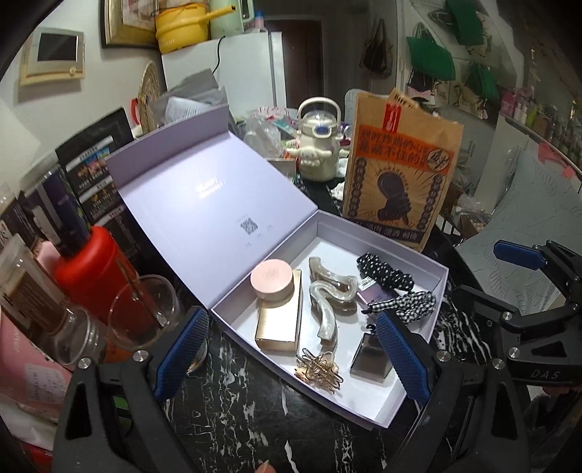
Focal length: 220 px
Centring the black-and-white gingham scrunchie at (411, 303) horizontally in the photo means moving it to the left.
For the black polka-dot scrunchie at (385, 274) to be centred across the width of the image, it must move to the left.
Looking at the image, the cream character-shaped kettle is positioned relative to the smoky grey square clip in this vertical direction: up.
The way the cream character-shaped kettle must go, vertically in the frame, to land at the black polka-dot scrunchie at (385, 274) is down.
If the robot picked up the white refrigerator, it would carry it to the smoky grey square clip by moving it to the right in the frame.
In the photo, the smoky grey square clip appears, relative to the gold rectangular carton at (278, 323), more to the right.
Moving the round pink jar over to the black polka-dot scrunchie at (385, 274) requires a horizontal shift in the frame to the right.
